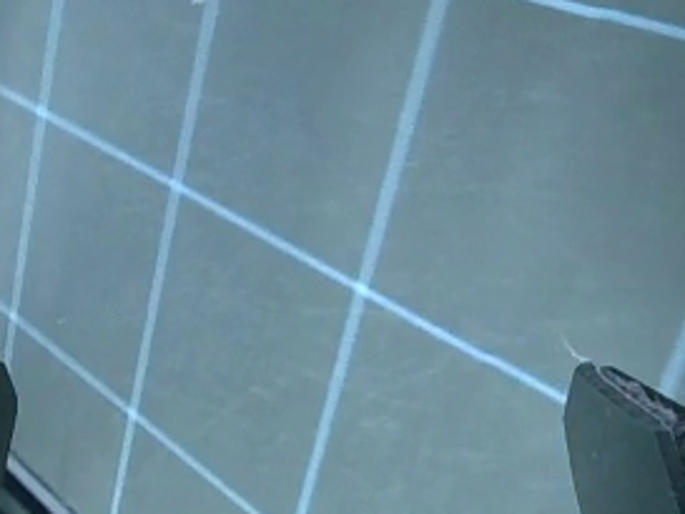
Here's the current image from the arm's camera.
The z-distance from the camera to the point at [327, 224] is 34.9cm.
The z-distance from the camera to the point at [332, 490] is 36.0cm.
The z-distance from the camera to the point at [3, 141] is 48.7cm.
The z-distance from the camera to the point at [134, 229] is 42.3cm.
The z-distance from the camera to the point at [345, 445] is 35.4cm.
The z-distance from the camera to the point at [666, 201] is 26.8cm.
